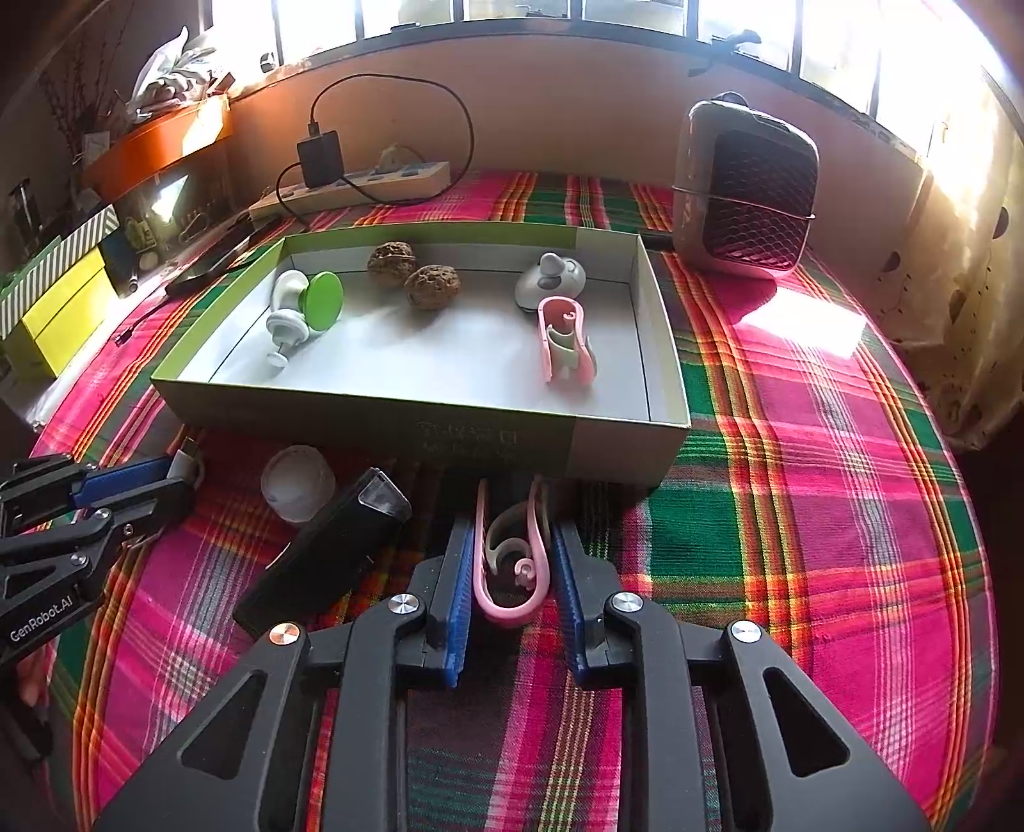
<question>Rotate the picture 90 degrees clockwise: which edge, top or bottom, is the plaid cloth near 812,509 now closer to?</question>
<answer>Bottom</answer>
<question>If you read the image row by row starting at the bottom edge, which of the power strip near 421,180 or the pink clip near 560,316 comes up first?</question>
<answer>The pink clip</answer>
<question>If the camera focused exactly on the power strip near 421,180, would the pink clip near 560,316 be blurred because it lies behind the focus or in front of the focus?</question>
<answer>In front of the focus</answer>
